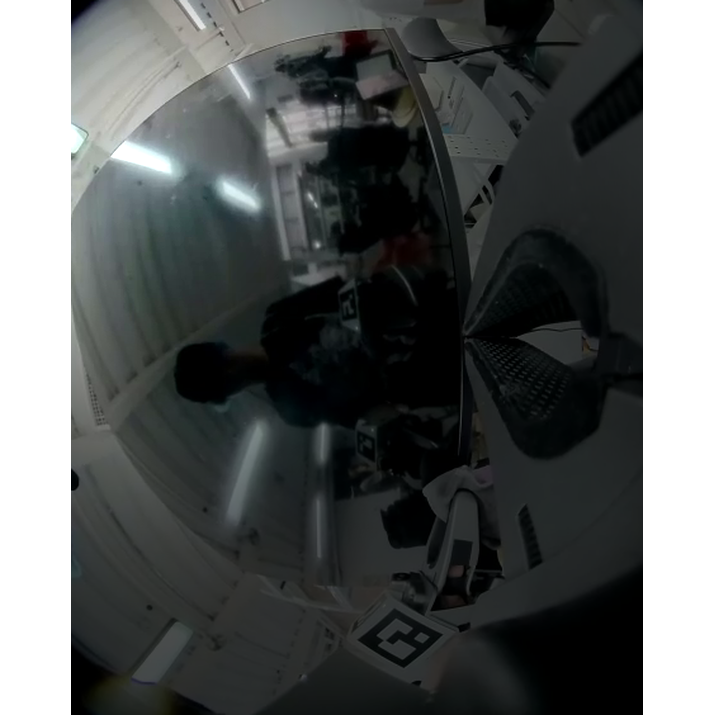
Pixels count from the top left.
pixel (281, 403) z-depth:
18 centimeters
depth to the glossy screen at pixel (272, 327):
15 centimeters
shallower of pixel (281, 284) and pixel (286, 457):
Pixel (281, 284)
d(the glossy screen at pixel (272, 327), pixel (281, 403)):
7 centimeters
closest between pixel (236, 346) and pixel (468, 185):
Pixel (236, 346)
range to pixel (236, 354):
16 centimeters
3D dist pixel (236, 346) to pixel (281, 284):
7 centimeters
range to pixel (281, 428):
19 centimeters
